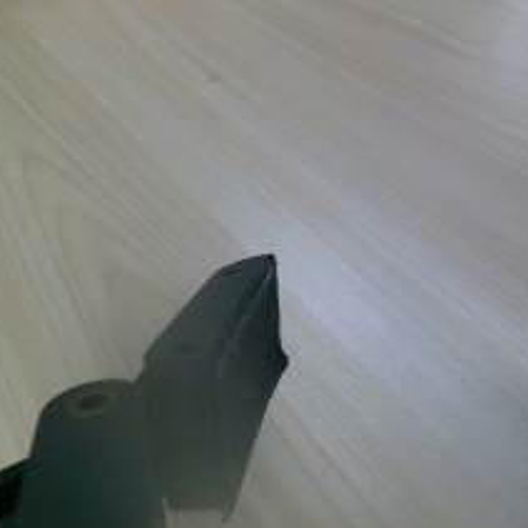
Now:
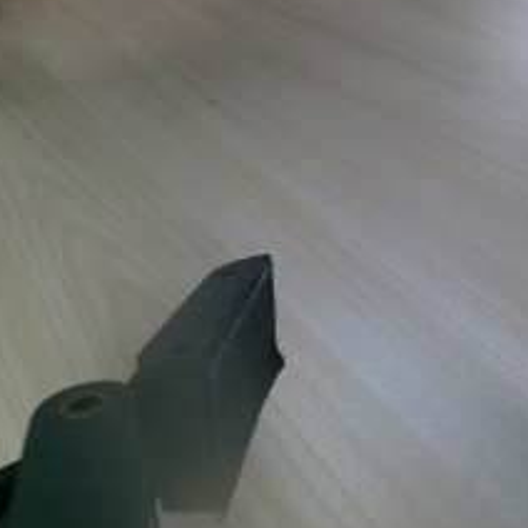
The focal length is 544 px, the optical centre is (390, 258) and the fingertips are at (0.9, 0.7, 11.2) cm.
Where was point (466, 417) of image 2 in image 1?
[490, 417]
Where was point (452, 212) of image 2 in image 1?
[472, 196]
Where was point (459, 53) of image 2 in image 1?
[478, 27]
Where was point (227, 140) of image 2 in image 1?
[230, 118]
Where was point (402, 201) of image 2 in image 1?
[418, 184]
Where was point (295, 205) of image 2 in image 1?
[303, 187]
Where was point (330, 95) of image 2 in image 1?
[339, 71]
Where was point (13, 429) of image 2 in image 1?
[6, 425]
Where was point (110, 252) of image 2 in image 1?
[108, 237]
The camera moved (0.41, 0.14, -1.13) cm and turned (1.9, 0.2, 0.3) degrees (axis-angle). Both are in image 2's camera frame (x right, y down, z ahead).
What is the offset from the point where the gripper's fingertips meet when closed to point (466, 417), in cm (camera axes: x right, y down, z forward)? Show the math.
Same point in image 1: (490, 417)
Lens distortion: small
Corrected for the turn = (490, 417) rotated by (-1.9, -0.2, -0.3) degrees = (490, 436)
Shift in x = 490 - 466 = 24 px
Pixels from centre = 490 - 390 = 100 px
Depth = (focal length * move right - pixels from centre * move ahead) / shift = (544 * 0.41 - 100 * (-1.13)) / 24 = (223.04 - (-113)) / 24 = 336.04 / 24 = 14.0 cm
Right of the camera = (x - centre x) * depth / focal length = (466 - 390) * 14.0 / 544 = 2.0 cm
Down from the camera = (y - centre y) * depth / focal length = (417 - 258) * 14.0 / 544 = 4.1 cm
Offset = (right, down, depth) - fingertips = (2.0, 4.1, 14.0) - (0.9, 0.7, 11.2) = (1.1, 3.4, 2.8) cm
Would the fingertips close on that exact spot? no
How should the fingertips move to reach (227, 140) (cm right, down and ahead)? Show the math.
Same point in image 1: (230, 118)
Lens distortion: small
Corrected for the turn = (230, 118) rotated by (-1.9, -0.2, -0.3) degrees = (229, 138)
Shift in x = 229 - 227 = 2 px, too small to triangulate
Depth by eye ~ 22.5 cm
Right of the camera = (x - centre x) * depth / focal length = (227 - 390) * 22.5 / 544 = -6.7 cm
Down from the camera = (y - centre y) * depth / focal length = (140 - 258) * 22.5 / 544 = -4.9 cm
Offset = (right, down, depth) - fingertips = (-6.7, -4.9, 22.5) - (0.9, 0.7, 11.2) = (-7.6, -5.6, 11.3) cm
Would the fingertips close on that exact spot? no
